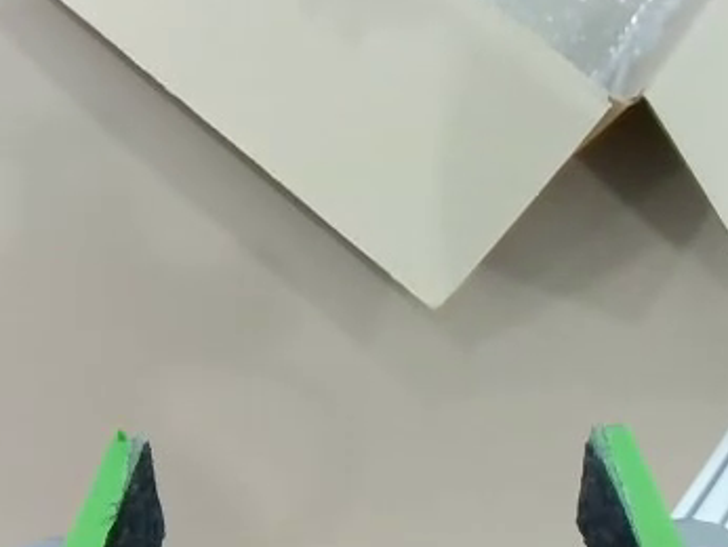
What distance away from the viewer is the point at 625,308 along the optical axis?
411mm

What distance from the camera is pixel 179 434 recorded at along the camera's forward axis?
379mm

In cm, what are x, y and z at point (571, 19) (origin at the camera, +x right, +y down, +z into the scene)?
(12.4, -14.9, 42.3)

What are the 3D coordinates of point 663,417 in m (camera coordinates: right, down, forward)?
(0.169, 0.082, 0.403)

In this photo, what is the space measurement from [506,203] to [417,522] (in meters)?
0.170

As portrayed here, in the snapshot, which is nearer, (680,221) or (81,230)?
(81,230)

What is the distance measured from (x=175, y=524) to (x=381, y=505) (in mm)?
107

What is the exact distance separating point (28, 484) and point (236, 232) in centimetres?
17.6

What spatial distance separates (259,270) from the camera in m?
0.397

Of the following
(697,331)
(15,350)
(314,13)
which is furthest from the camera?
(697,331)

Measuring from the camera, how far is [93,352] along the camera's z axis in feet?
1.252

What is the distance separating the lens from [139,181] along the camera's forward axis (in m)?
0.399

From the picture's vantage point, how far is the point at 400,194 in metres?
0.352

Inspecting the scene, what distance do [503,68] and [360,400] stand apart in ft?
0.592

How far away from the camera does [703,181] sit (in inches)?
13.13

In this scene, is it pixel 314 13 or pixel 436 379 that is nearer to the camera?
pixel 314 13

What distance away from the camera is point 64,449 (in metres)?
0.372

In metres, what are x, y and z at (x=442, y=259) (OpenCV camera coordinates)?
(0.037, -0.006, 0.353)

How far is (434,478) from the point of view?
38.7 centimetres

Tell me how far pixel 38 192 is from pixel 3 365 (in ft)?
0.317

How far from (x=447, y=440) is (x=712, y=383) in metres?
0.161

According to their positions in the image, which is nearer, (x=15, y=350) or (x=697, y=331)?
(x=15, y=350)

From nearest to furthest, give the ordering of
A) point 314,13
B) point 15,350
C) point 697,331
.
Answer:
point 314,13
point 15,350
point 697,331
